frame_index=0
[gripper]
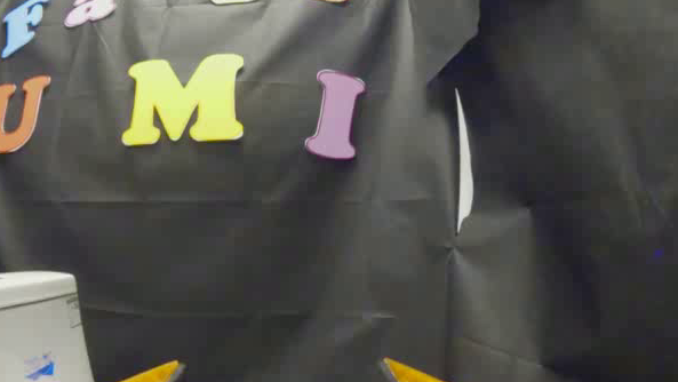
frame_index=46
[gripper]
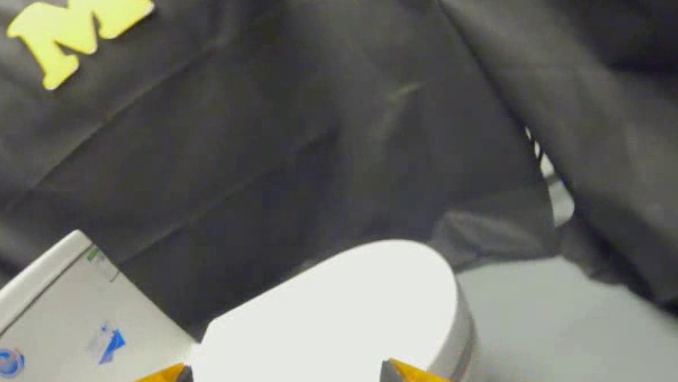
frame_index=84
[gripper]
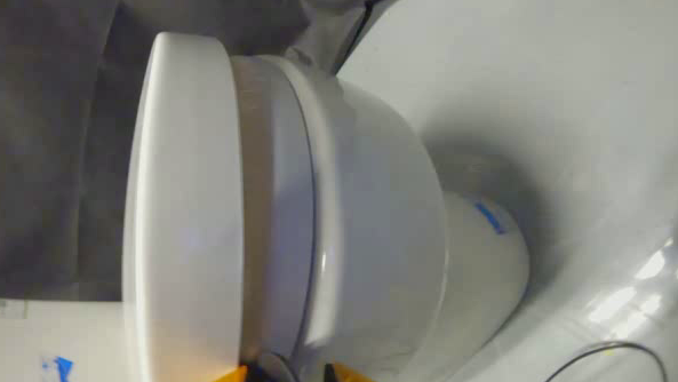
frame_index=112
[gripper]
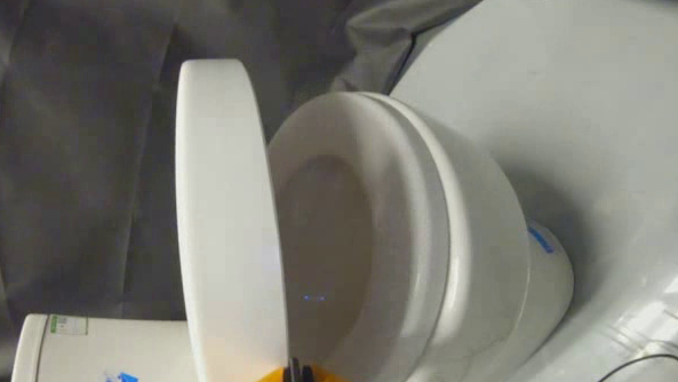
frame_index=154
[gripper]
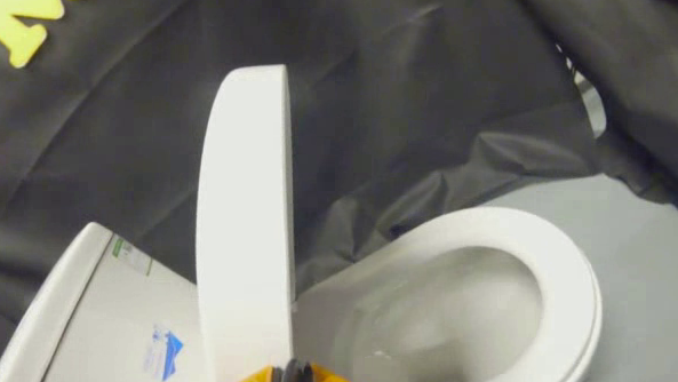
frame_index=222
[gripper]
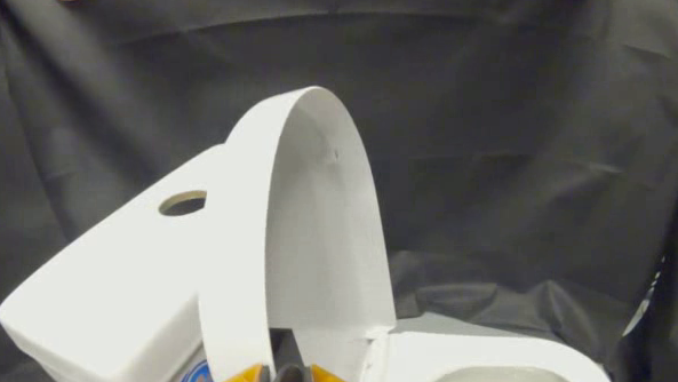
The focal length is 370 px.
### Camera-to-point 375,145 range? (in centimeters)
Roughly 53.7 centimeters

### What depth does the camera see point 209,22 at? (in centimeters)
Roughly 46.3 centimeters

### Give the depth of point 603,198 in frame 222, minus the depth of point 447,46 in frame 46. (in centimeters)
-8.7 centimeters

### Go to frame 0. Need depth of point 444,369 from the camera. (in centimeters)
Roughly 70.7 centimeters

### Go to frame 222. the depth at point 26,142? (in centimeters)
Roughly 52.0 centimeters

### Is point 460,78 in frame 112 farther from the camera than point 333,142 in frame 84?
Yes

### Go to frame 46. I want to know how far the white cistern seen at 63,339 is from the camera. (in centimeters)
Roughly 38.5 centimeters

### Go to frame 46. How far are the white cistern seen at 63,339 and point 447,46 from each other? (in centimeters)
Roughly 85.0 centimeters

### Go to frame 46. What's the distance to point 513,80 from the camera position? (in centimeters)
Roughly 57.3 centimeters

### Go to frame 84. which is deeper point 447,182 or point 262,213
Point 447,182

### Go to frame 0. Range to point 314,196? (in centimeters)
Roughly 75.7 centimeters

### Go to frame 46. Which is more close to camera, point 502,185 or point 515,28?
Point 515,28

